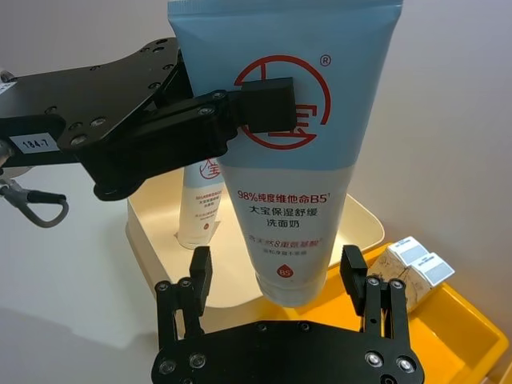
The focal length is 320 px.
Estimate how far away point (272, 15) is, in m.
0.10
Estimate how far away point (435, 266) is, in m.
0.40
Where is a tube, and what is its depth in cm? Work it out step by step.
Pixel: (203, 183)
Edge pixels: (180, 201), (219, 205)
Span in the image = √((219 - 180)² + (205 - 201)²) = 39 px
Actual span ≈ 5.3 cm
Depth = focal length × actual span / span in the image = 320 × 5.3 / 39 = 43.5 cm
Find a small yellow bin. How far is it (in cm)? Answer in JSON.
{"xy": [458, 344], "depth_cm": 41.6}
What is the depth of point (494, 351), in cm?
35.8
